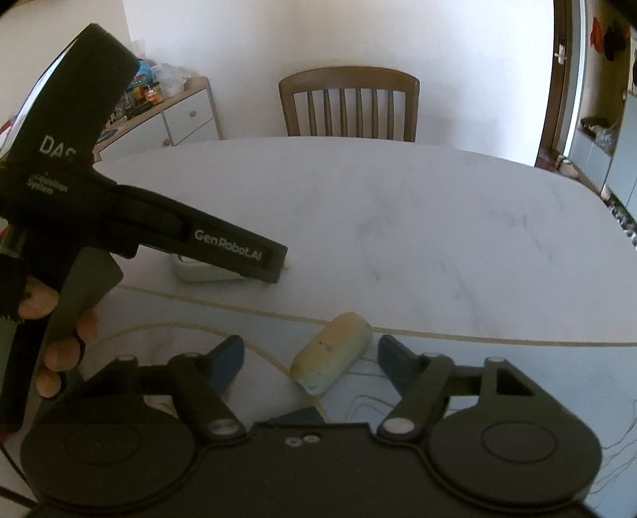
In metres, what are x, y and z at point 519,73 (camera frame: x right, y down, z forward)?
(0.644, -0.608, 0.582)

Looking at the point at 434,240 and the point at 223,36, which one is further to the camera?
the point at 223,36

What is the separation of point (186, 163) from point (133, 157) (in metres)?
0.179

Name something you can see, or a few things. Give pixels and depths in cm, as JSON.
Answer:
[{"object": "gold-rimmed mat", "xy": [477, 358], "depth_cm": 13.3}, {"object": "dispenser", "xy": [198, 271], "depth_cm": 18.9}, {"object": "worn yellowish eraser", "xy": [332, 352], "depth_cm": 13.2}]

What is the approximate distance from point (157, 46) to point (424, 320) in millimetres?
1201

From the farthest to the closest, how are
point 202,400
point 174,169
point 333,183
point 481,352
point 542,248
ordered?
point 174,169 → point 333,183 → point 542,248 → point 481,352 → point 202,400

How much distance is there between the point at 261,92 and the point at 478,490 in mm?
1054

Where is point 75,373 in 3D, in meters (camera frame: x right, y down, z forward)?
(-0.158, 0.069, 0.143)

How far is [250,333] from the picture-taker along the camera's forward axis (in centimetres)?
16.2

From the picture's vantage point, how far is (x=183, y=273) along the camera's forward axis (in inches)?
7.55

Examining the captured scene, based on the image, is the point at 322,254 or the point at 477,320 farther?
the point at 322,254

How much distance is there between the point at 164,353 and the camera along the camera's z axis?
6.07 inches

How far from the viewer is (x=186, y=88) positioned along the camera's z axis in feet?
2.650

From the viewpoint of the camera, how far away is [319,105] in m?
0.807

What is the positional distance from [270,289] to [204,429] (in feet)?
0.439

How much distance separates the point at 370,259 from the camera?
193 mm

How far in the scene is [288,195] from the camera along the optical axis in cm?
26.2

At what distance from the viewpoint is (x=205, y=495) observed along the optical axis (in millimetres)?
36
